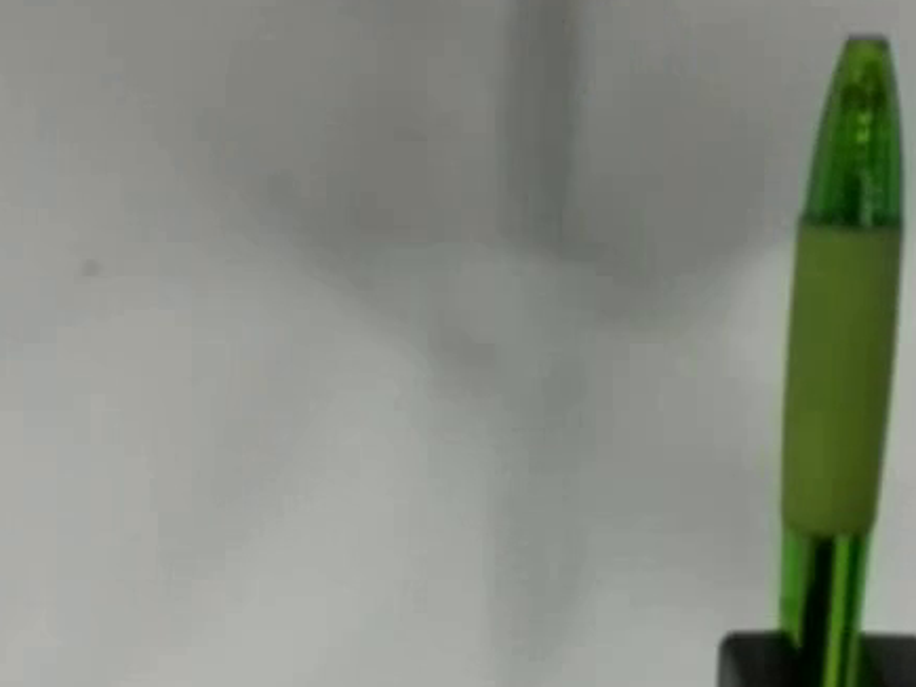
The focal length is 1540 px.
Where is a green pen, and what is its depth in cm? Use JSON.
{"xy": [851, 211], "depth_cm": 14.7}
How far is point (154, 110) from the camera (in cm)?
22.1
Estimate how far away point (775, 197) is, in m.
0.23
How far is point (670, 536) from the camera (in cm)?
26.1
